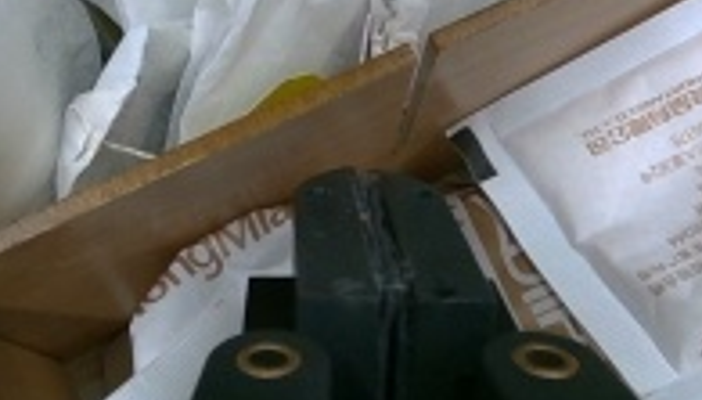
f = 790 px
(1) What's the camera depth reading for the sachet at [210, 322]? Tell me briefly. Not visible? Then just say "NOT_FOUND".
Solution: The sachet at [210, 322] sits 92 mm from the camera.
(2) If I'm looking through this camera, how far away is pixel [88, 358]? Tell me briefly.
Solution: In this image, the depth of pixel [88, 358] is roughly 143 mm.
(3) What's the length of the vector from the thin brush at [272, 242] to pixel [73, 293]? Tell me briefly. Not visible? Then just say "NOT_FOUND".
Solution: NOT_FOUND
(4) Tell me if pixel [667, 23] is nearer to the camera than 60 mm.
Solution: no
